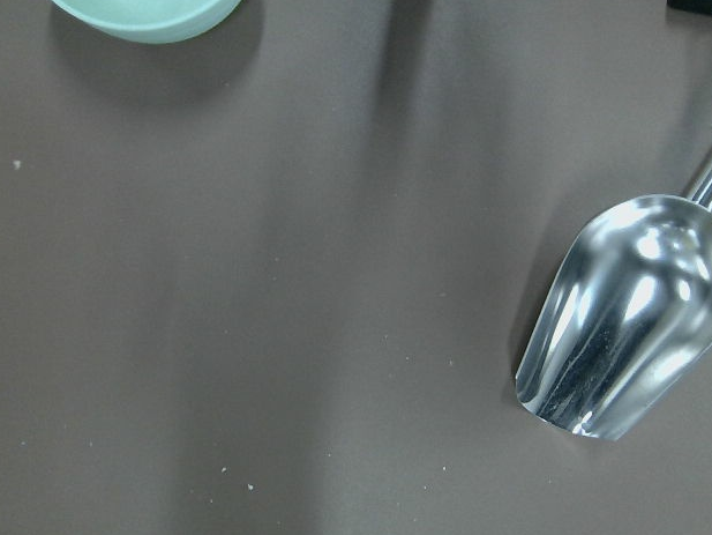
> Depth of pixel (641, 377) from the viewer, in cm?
30.7
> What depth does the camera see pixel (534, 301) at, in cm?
33.2
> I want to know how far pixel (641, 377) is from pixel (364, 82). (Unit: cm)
24.3
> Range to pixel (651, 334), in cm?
30.4
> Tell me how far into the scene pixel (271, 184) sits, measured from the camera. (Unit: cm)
33.4
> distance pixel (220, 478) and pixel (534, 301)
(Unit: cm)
22.2
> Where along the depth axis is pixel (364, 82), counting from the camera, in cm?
33.8
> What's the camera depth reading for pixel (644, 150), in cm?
33.6
